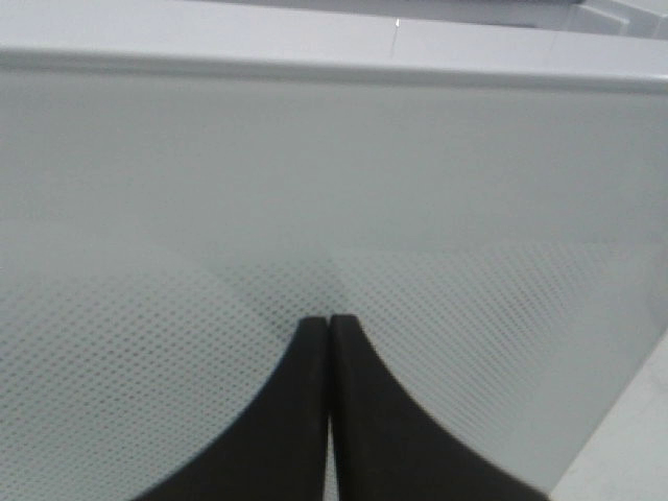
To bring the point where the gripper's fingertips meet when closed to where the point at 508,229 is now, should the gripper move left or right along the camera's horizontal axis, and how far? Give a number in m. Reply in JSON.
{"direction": "right", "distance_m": 0.045}

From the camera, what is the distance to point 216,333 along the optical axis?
0.399ft

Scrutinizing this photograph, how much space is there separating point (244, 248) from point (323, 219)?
0.02m

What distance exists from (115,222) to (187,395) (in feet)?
0.16

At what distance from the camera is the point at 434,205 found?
0.12 metres

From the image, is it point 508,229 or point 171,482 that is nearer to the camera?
point 171,482

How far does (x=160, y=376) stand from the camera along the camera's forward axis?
0.12m

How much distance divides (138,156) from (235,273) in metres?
0.03

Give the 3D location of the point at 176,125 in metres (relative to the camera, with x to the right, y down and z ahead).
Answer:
(-0.029, -0.019, 0.097)

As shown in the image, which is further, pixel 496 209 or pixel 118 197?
pixel 496 209

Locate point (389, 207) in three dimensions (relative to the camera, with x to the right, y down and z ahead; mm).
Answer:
(13, -5, 118)

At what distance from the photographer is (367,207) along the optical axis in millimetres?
116

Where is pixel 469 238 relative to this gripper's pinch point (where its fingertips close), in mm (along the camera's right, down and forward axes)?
(34, -29, 8)

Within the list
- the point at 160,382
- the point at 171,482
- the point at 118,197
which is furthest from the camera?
the point at 160,382

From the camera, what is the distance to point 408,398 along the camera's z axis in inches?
3.27

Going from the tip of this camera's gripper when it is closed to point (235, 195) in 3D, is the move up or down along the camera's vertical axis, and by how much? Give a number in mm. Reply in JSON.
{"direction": "up", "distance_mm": 38}

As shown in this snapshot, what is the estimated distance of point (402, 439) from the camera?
0.07 m

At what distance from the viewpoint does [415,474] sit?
62mm

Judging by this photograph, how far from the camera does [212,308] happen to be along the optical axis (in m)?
0.12

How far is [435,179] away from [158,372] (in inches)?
3.11

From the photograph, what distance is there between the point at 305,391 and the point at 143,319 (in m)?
0.05

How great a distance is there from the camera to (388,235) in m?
0.12

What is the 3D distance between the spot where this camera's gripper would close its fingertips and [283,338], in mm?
15

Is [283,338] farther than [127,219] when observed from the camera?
Yes

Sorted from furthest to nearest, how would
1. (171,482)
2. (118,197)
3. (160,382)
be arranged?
(160,382) > (118,197) > (171,482)

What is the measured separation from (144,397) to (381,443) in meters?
0.08

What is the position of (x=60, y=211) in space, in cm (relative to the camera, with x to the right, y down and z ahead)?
(-5.2, -0.3, 9.9)
